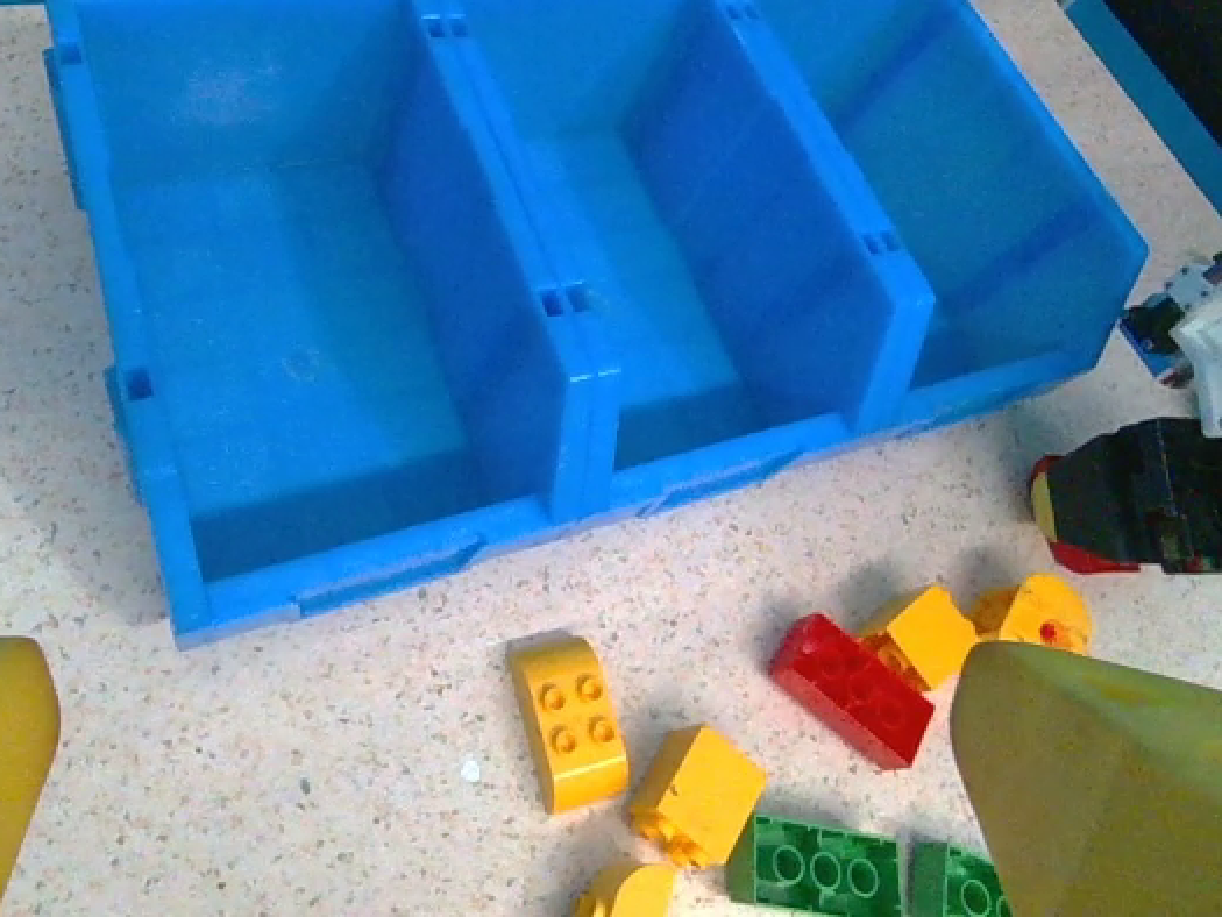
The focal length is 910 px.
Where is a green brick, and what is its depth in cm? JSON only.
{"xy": [790, 864], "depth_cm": 34.9}
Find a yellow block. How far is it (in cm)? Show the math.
Pixel: (697, 799)
Opposite edges: (649, 770), (744, 824)
Apparent span = √((744 − 649)² + (824 − 770)²) = 109 px
Physical span ≈ 3.9 cm
Distance = focal length × physical span ÷ apparent span = 910 × 3.9 ÷ 109 = 32.6 cm
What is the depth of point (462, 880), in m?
0.333
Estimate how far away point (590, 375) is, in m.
0.314
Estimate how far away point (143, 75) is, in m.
0.375
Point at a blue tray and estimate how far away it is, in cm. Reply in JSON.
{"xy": [489, 259], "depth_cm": 35.3}
